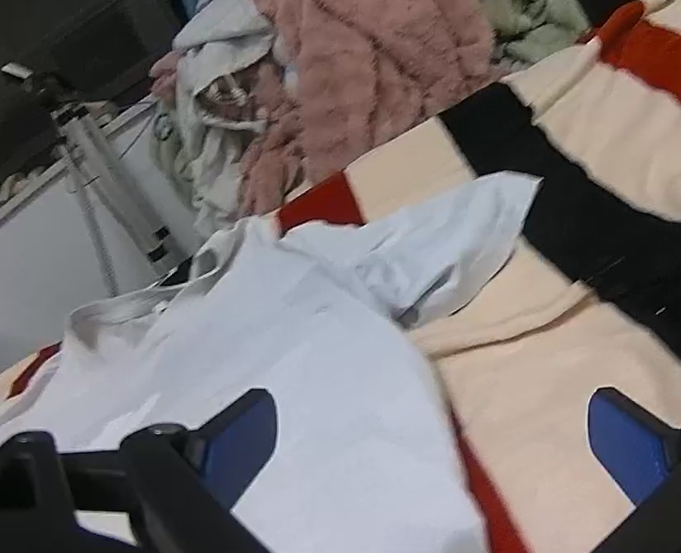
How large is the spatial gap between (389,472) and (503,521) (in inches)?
2.63

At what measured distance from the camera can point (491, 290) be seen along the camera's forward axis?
0.408 m

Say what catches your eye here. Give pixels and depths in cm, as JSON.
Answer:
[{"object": "tripod", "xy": [112, 178], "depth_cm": 142.9}, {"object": "shirt", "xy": [259, 336], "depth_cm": 47.2}]

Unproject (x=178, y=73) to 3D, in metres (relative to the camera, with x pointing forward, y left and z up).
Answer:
(1.294, 0.373, 0.444)

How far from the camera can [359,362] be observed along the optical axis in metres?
0.359

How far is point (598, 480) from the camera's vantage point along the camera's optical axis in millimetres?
238

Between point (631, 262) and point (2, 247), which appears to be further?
point (2, 247)

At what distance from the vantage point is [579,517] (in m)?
0.227

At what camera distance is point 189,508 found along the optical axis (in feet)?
0.241

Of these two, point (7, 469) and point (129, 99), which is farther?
point (129, 99)

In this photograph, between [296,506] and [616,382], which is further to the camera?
[296,506]

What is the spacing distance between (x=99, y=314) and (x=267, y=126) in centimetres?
70.9

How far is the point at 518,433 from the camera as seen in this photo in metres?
0.290

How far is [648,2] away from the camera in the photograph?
1.928 ft

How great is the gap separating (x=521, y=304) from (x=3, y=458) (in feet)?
1.125

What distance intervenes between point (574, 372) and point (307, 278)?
0.753 ft

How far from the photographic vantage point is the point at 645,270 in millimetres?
326

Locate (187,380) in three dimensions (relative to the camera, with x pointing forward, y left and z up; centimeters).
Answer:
(46.6, 12.1, -8.1)
